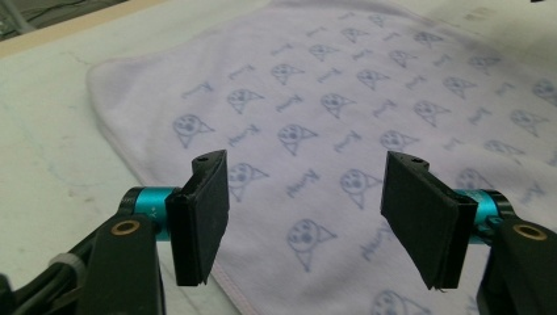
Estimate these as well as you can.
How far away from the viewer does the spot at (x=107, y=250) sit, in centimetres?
Approximately 6.0 centimetres
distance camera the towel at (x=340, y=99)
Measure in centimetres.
Approximately 24.9 centimetres
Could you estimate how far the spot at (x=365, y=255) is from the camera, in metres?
Approximately 0.165 metres
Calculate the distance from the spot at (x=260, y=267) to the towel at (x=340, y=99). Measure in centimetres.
Approximately 15.8 centimetres
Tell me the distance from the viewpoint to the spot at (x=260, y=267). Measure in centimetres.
Approximately 15.9 centimetres
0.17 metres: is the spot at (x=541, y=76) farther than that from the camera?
Yes
